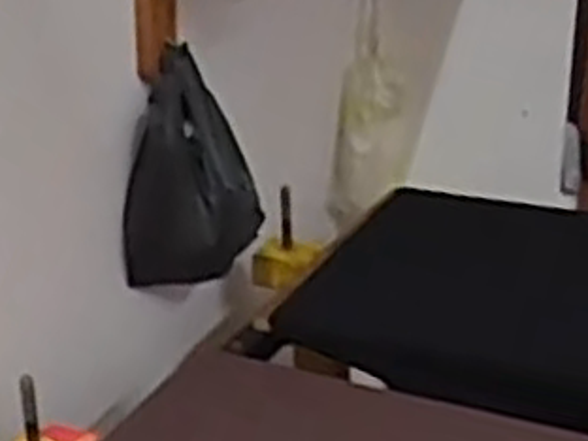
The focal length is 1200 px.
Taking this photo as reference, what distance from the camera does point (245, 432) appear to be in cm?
101.9

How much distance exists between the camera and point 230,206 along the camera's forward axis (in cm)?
122.4

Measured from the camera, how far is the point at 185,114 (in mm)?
1230

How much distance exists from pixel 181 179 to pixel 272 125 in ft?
1.62

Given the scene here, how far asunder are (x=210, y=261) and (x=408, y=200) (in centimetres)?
27.6

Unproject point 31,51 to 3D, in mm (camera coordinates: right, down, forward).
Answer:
(-238, -153, 1068)

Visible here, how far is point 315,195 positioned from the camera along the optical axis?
175.3 centimetres

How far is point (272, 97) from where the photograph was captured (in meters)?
1.65

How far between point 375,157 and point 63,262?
2.072 feet

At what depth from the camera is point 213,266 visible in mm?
1294

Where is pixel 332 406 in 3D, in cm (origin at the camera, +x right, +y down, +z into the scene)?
(3.2, 15.9, 104.5)

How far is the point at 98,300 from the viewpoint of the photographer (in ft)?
4.20

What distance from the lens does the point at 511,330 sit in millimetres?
1400

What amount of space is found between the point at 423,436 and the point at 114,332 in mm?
412

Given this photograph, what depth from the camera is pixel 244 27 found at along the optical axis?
5.164 ft

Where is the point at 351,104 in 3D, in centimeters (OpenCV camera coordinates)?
(8.1, -16.6, 172.1)
